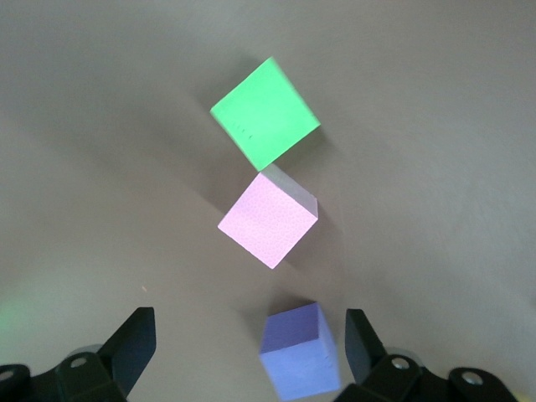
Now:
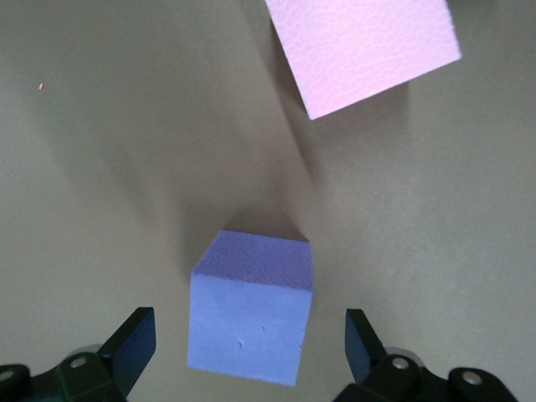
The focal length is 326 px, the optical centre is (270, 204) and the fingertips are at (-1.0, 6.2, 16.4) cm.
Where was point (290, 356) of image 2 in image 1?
[328, 374]
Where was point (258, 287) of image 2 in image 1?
[293, 347]
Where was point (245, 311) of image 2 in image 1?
[293, 361]
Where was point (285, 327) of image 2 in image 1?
[317, 361]
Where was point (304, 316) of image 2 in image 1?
[322, 350]
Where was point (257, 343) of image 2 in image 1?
[309, 374]
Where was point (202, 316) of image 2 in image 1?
[275, 372]
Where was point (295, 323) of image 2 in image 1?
[320, 356]
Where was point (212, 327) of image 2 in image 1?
[283, 376]
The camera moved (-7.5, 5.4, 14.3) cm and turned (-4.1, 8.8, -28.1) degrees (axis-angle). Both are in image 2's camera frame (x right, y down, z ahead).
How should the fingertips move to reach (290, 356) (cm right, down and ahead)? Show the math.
Same point in image 1: (328, 374)
Lens distortion: small
With the camera's turn undone = (328, 374) rotated by (4.1, -8.8, 28.1) degrees = (200, 342)
Disparity in x = 200 − 290 = -90 px
Pixels from centre = 200 − 270 = -70 px
Depth = (focal length × move right − pixels from centre × move ahead) / disparity = (326 × (-7.5) − (-70) × 14.3) / (-90) = (-2445 − (-1001)) / (-90) = -1444 / (-90) = 16.0 cm
Right of the camera = (x − centre x) × depth / focal length = (290 − 270) × 16.0 / 326 = 1.0 cm
Down from the camera = (y − centre y) × depth / focal length = (356 − 204) × 16.0 / 326 = 7.5 cm
Offset = (right, down, depth) − fingertips = (1.0, 7.5, 16.0) − (-1.0, 6.2, 16.4) = (2.0, 1.3, -0.4) cm
Would closing now pinch that exact spot? maybe
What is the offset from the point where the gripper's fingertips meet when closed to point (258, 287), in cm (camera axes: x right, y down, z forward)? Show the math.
Same point in image 1: (293, 347)
Lens distortion: small
With the camera's turn undone = (293, 347) rotated by (4.1, -8.8, 28.1) degrees = (181, 305)
Disparity in x = 181 − 258 = -77 px
Pixels from centre = 181 − 270 = -89 px
Depth = (focal length × move right − pixels from centre × move ahead) / disparity = (326 × (-7.5) − (-89) × 14.3) / (-77) = (-2445 − (-1272.7)) / (-77) = -1172.3 / (-77) = 15.2 cm
Right of the camera = (x − centre x) × depth / focal length = (258 − 270) × 15.2 / 326 = -0.6 cm
Down from the camera = (y − centre y) × depth / focal length = (287 − 204) × 15.2 / 326 = 3.9 cm
Offset = (right, down, depth) − fingertips = (-0.6, 3.9, 15.2) − (-1.0, 6.2, 16.4) = (0.4, -2.3, -1.2) cm
Would closing now pinch that exact spot? no
